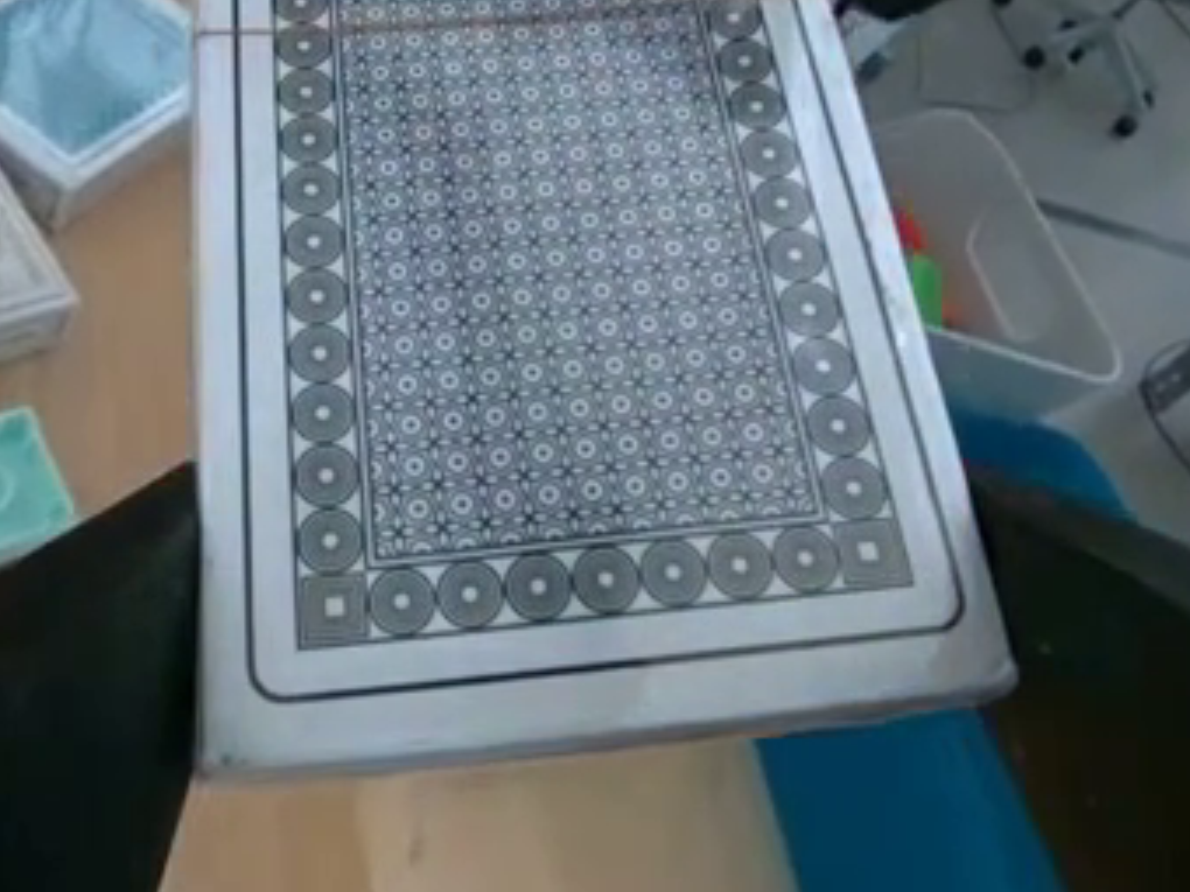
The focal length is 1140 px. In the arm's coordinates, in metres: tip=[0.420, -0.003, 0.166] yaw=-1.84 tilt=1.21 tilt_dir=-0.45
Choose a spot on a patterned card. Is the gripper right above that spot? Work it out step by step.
Patterned card: pixel (551, 288)
Going straight down, the gripper lands at: (583, 500)
Error right in the image ≈ -0.010 m
Error up in the image ≈ 0.011 m
Image right, in the arm's axes = (cos(yaw), sin(yaw)) = (cos(-1.84), sin(-1.84)) = (-0.266, -0.964)
Image up, in the arm's axes = (-sin(yaw), cos(yaw)) = (0.964, -0.266)
Move = error right · image right + error up · image up = -0.010 · (-0.266, -0.964) + 0.011 · (0.964, -0.266) = (0.013, 0.007) m
New position = tip + move = (0.420, -0.003) + (0.013, 0.007) = (0.433, 0.004) m
Distance to move = √(0.013² + 0.007²) = 0.015 m
Lined up (within 0.02 m)? 0.015 < 0.02, so yes
